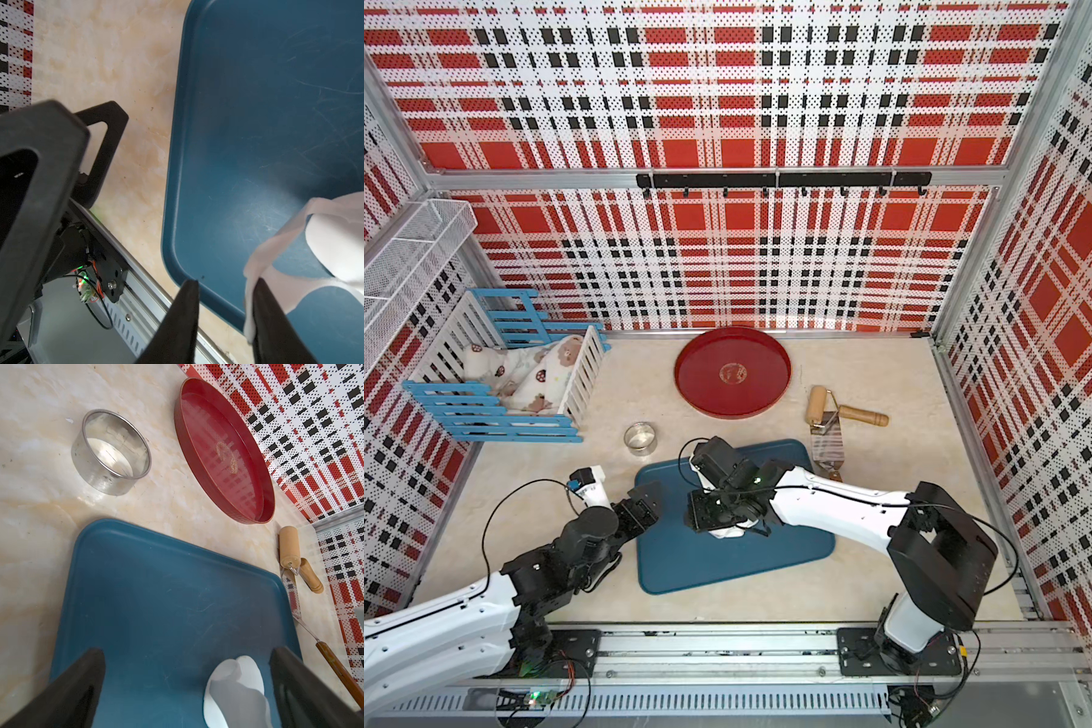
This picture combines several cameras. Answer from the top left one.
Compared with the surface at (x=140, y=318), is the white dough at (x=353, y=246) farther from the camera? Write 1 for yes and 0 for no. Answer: 0
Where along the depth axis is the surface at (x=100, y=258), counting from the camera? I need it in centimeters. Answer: Its depth is about 33.2 centimeters.
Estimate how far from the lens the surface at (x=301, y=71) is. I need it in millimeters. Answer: That's 127 millimeters.
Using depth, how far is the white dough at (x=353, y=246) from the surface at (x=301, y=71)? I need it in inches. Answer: It's about 4.5 inches.
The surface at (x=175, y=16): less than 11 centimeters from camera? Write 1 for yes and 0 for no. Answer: 0
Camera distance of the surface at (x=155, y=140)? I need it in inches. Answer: Approximately 9.4 inches.
